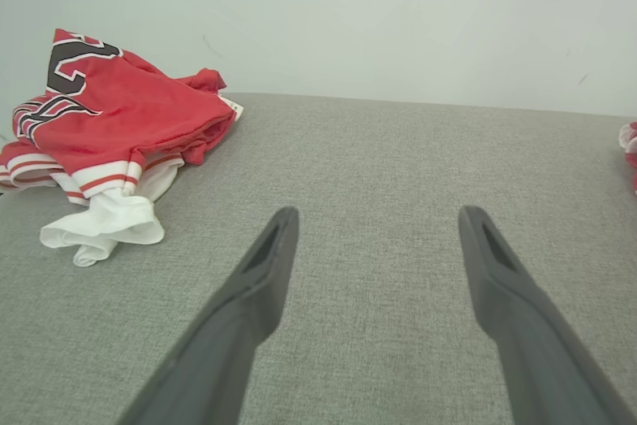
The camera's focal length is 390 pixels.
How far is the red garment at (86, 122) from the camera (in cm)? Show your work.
True span ≈ 14.5 cm
Endpoints: (22, 105), (203, 153)
Apparent span = sqrt((203 - 22)^2 + (153 - 105)^2) = 187 px
Distance = focal length * true span / apparent span = 390 * 14.5 / 187 = 30.2 cm
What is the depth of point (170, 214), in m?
0.271
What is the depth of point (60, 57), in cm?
31.6
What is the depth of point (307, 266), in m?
0.232
